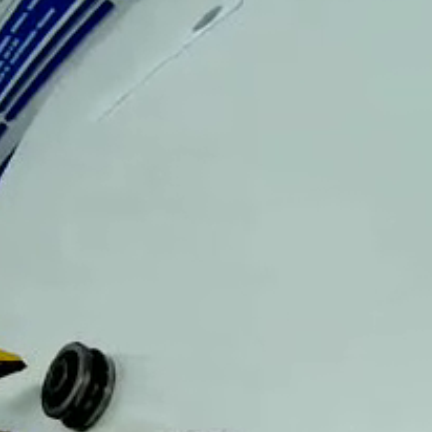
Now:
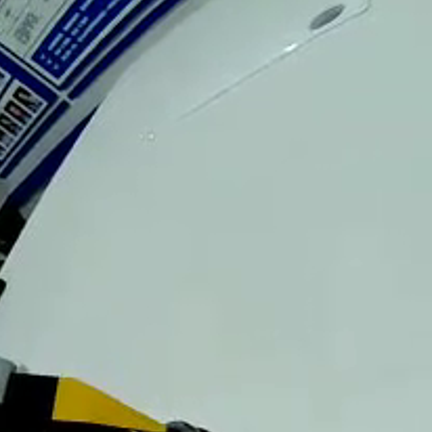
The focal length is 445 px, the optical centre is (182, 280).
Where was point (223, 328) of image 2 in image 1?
[116, 272]
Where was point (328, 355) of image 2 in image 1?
[185, 269]
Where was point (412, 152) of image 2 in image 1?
[253, 110]
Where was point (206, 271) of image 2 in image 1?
[106, 235]
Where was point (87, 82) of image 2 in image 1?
[22, 103]
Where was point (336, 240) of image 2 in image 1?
[195, 187]
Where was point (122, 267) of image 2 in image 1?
[47, 250]
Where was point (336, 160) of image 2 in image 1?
[201, 129]
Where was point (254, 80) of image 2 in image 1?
[152, 79]
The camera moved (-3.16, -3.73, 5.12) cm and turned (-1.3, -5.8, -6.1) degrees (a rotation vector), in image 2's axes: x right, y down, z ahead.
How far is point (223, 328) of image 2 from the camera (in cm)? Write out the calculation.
Match in image 1: (116, 272)
Lens distortion: small
Corrected for the turn = (116, 272) rotated by (1.3, 5.8, 6.1) degrees = (163, 258)
Disparity in y = 258 - 328 = -70 px
Pixels from centre = 258 - 280 = -22 px
Depth = (focal length * move down - pixels from centre * move ahead) / disparity = (445 * (-3.73) - (-22) * 5.12) / (-70) = (-1659.85 - (-112.64)) / (-70) = -1547.21 / (-70) = 22.1 cm
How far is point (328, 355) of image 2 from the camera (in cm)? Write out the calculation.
Match in image 1: (185, 269)
Lens distortion: too large to triangulate
Estimated depth ≈ 16.2 cm
